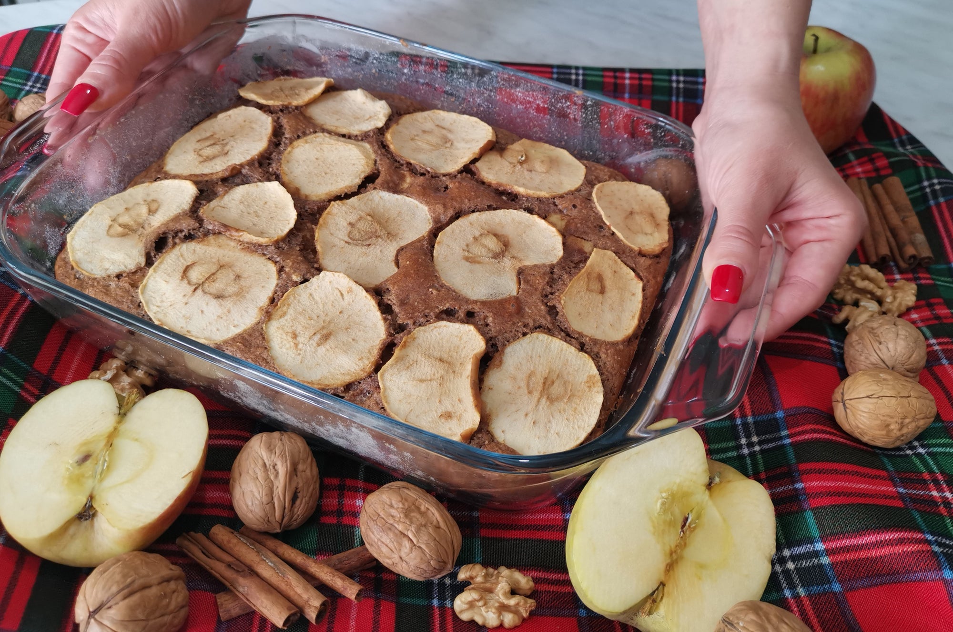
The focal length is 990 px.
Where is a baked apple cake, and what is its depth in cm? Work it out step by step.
Position in the image: (390, 258)
Endpoints: (94, 206), (647, 315)
Size in the image = sqrt((647 - 94)^2 + (315 - 206)^2) = 564 px
True size ≈ 25.7 cm
Depth = focal length * true size / size in the image = 990 * 25.7 / 564 = 45.1 cm
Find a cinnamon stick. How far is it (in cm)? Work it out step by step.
Position in the image: (333, 561)
Endpoints: (219, 609), (370, 554)
Size in the image = sqrt((370 - 219)^2 + (609 - 554)^2) = 161 px
True size ≈ 6.5 cm
Depth = focal length * true size / size in the image = 990 * 6.5 / 161 = 40.0 cm
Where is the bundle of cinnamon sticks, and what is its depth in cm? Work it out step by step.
Position in the image: (272, 574)
Endpoints: (179, 547), (360, 591)
Size in the image = sqrt((360 - 179)^2 + (591 - 547)^2) = 186 px
True size ≈ 7.5 cm
Depth = focal length * true size / size in the image = 990 * 7.5 / 186 = 39.9 cm
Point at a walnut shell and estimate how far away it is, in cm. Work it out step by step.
Position in the image: (410, 531)
Endpoints: (367, 496), (452, 567)
Size in the image = sqrt((452 - 367)^2 + (567 - 496)^2) = 111 px
True size ≈ 4.4 cm
Depth = focal length * true size / size in the image = 990 * 4.4 / 111 = 39.2 cm
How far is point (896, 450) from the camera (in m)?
0.457
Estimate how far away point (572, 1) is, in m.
0.773
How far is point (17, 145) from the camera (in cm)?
47.0
